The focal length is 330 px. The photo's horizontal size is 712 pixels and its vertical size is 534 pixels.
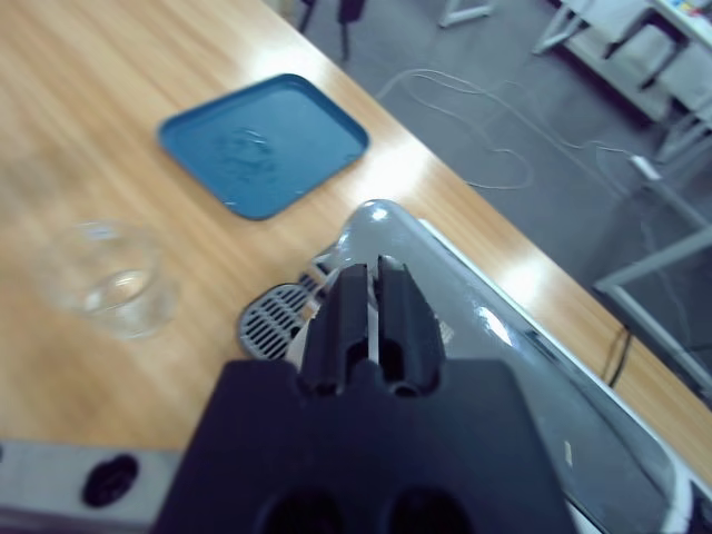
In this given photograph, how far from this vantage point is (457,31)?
245.3 cm

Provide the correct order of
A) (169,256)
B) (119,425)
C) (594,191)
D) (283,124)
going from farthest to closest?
(594,191) > (283,124) > (169,256) > (119,425)

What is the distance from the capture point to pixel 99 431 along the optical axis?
25.3 centimetres

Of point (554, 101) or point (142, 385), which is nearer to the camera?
point (142, 385)

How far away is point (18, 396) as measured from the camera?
0.245 metres

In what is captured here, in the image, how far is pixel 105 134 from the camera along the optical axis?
1.180 ft

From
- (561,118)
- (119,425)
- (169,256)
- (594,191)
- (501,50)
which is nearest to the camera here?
(119,425)

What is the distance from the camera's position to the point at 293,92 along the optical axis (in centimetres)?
47.6

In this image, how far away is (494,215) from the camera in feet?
1.649

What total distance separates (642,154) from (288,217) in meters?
3.206

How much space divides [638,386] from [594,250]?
5.361 feet

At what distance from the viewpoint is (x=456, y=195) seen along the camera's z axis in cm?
49.5

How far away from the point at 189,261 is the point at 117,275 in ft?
0.202

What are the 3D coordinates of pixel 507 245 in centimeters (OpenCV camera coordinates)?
(20.8, -5.5, 48.2)

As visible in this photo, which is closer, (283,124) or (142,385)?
(142,385)

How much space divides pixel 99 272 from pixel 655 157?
11.596 ft

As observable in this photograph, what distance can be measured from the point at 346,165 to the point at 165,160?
0.699 feet

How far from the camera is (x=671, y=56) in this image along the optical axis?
2533 mm

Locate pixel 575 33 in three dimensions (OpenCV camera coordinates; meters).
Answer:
(1.938, -2.292, 2.968)

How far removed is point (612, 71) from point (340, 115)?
3625mm

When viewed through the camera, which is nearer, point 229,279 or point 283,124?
point 229,279

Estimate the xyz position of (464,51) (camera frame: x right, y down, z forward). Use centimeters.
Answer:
(70.6, -164.2, 233.1)

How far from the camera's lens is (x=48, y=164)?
1.071 ft
